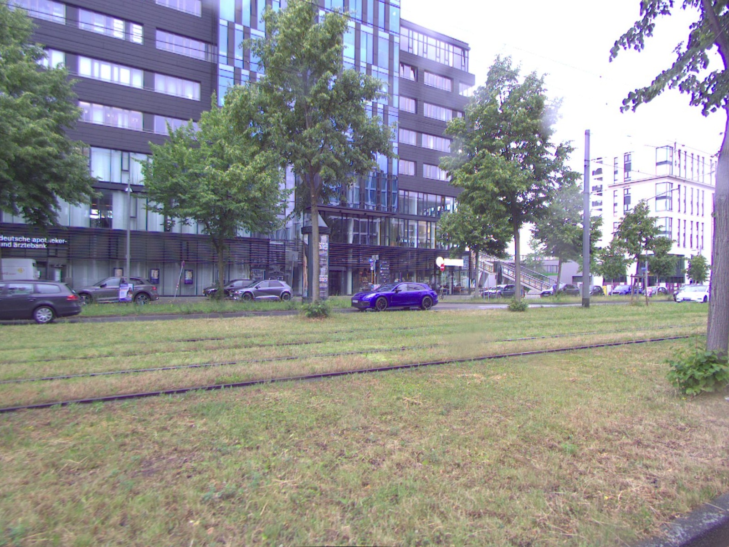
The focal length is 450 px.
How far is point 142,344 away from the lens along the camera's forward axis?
843 centimetres

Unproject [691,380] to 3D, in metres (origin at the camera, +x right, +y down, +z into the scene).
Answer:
(3.97, 1.25, 5.59)

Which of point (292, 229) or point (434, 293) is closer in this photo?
point (434, 293)

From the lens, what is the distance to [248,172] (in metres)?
13.3

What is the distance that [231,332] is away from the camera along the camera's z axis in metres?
10.5

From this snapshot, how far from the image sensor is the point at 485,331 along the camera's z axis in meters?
11.1

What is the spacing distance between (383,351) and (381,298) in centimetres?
1457

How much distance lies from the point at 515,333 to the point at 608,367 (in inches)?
153

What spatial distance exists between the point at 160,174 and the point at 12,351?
16.8m

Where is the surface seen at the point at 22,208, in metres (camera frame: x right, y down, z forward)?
(-16.11, -2.96, 20.60)

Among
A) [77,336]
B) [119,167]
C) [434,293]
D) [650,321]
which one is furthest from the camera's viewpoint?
[119,167]

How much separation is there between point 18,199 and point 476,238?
27015 millimetres

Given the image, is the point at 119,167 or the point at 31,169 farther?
the point at 119,167

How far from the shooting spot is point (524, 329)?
39.3 ft

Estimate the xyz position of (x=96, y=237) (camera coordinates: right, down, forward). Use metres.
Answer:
(-20.22, -2.57, 33.12)

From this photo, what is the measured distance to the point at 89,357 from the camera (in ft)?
23.7

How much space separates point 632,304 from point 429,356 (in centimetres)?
1965

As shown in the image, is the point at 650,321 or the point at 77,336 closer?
the point at 77,336

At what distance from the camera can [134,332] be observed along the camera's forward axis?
10.9m

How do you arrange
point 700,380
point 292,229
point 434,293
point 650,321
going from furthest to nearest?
point 292,229
point 434,293
point 650,321
point 700,380

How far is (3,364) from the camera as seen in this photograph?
6.49 meters

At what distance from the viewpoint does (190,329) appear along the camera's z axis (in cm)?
1139

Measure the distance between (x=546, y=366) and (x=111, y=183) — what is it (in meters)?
35.2
